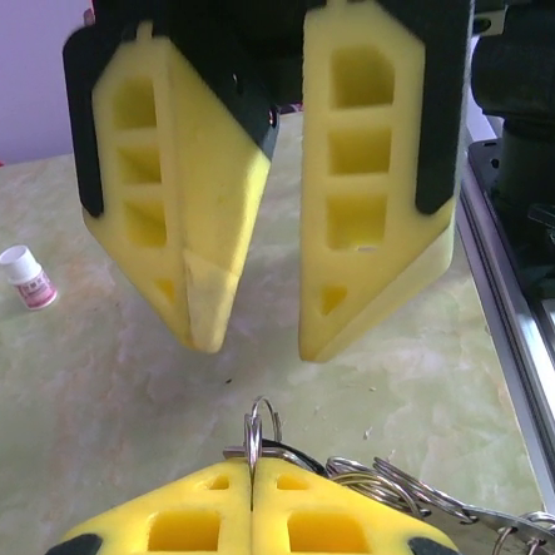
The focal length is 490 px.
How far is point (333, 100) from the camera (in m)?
0.084
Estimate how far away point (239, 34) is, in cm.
12.3
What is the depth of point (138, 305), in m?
0.394
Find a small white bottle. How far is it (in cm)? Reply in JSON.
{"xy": [25, 272], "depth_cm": 40.0}
